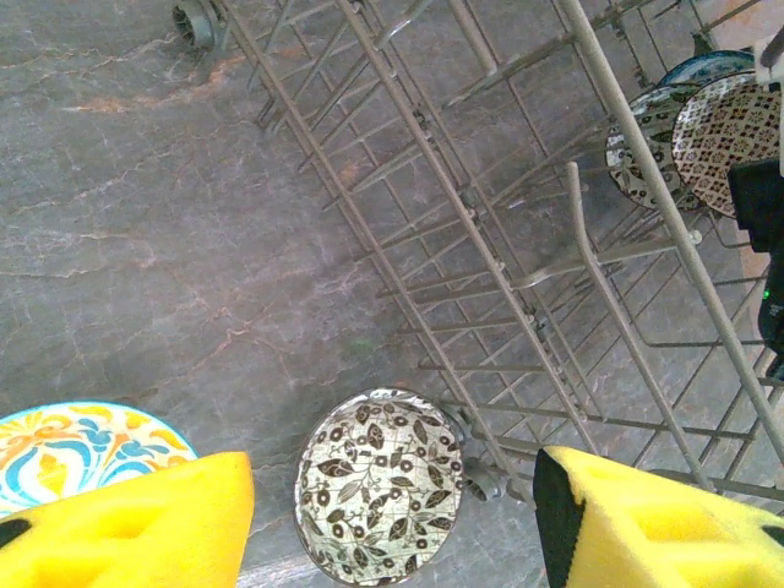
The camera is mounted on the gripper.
The arm's lateral step to align the jaws with the brown leaf-patterned bowl located at (379, 484) is 0.01 m to the left.
Moving straight along its axis, the tool tip reaches the level of the brown leaf-patterned bowl located at (379, 484) after 0.18 m.
Aligning the fingers with the brown leaf-patterned bowl located at (379, 484), as seen in the wrist camera, takes a vertical move of 0.20 m down.
